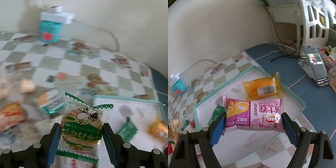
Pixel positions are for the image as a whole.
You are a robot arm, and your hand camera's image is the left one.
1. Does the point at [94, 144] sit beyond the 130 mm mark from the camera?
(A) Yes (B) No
B
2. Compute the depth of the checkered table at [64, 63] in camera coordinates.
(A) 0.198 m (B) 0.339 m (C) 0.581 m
B
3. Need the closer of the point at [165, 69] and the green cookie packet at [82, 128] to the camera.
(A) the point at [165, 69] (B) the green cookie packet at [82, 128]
B
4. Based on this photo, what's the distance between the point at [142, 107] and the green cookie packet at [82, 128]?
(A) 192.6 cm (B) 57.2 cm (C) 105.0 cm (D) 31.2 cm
D
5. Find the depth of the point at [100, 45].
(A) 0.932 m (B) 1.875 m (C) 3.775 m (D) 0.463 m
D
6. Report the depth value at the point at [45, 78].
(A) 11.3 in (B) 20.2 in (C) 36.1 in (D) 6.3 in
A
